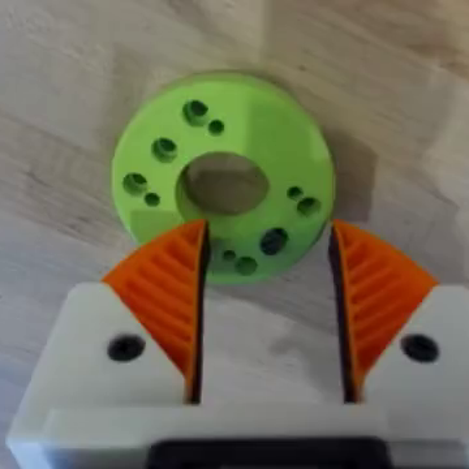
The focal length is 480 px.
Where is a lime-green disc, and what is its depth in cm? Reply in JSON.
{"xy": [222, 112], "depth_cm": 17.0}
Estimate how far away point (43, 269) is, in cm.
23.1
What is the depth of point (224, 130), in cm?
17.7
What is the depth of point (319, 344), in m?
0.25
